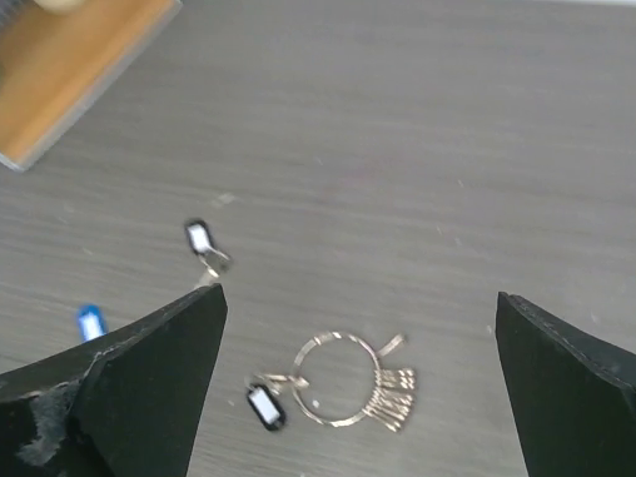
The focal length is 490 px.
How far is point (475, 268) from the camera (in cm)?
47.2
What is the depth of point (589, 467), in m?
0.088
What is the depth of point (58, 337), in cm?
49.8
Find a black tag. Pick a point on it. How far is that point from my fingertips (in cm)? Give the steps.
Where the fingertips would meet: pixel (357, 304), depth ~ 14.9 cm
Black tag: pixel (268, 408), depth ~ 44.3 cm
Ahead = object depth - fingertip depth = 44.3 - 14.9 = 29.4 cm
Right of the fingertips ~ -8.6 cm
Down from the fingertips ~ 13.1 cm
Straight-line distance = sqrt(ahead**2 + right**2 + down**2) = sqrt(29.4**2 + (-8.6)**2 + 13.1**2) = 33.3 cm
